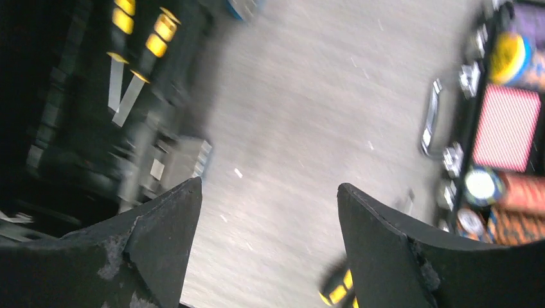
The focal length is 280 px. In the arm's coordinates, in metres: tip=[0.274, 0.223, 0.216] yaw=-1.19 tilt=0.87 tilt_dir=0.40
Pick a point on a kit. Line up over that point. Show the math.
Kit: pixel (77, 160)
Where the gripper would land: (275, 165)
Gap right in the picture ≈ -0.254 m
Gap up in the picture ≈ 0.006 m
Picture right, in the arm's axes = (cos(yaw), sin(yaw)) = (cos(-1.19), sin(-1.19)) = (0.372, -0.928)
Picture up, in the arm's axes = (-sin(yaw), cos(yaw)) = (0.928, 0.372)
Move = gap right × picture right + gap up × picture up = -0.254 × (0.372, -0.928) + 0.006 × (0.928, 0.372) = (-0.089, 0.238) m
Target = tip + move = (0.274, 0.223) + (-0.089, 0.238) = (0.185, 0.461) m
Length of the move = √((-0.089)² + 0.238²) = 0.254 m
Lined up before the move (within 0.02 m)? 0.254 ≥ 0.02, so no
